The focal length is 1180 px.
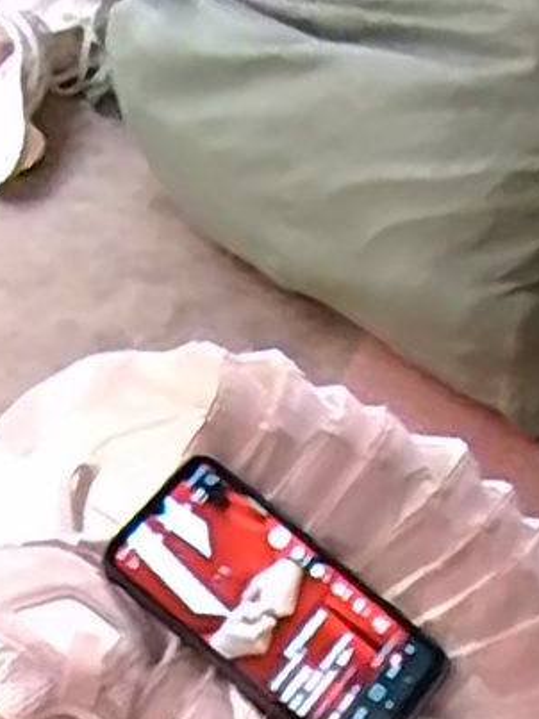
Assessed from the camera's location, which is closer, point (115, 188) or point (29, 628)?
point (29, 628)

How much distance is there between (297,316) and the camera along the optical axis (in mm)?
1323

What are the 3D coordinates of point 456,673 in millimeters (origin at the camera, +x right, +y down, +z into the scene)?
(93, 157, 579)

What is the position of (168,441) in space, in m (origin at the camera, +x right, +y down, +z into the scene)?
(-0.059, 0.049, 0.711)

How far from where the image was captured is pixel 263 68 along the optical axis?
1233 millimetres

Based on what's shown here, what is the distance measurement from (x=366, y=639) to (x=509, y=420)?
25.52 inches

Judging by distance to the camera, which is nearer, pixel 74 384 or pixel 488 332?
pixel 74 384

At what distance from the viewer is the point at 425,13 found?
1.22 m

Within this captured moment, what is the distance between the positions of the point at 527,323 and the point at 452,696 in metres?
0.63

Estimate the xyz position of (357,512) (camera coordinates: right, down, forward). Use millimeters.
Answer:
(45, 78, 601)

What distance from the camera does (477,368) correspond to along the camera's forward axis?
1175mm

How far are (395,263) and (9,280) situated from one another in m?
0.49

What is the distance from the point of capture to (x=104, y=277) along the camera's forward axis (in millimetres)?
1393

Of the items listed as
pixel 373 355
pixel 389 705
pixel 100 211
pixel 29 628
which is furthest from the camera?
pixel 100 211

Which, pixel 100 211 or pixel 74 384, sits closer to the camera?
pixel 74 384

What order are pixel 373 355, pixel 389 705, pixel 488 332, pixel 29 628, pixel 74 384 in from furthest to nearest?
pixel 373 355 → pixel 488 332 → pixel 74 384 → pixel 389 705 → pixel 29 628

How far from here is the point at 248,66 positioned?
124.3 centimetres

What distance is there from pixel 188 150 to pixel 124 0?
190mm

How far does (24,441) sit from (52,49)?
3.323 ft

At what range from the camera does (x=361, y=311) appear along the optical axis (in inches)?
48.64

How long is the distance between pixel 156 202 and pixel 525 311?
0.56 m

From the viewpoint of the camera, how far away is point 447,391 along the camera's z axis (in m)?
1.22

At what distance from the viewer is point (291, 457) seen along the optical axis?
0.61 metres
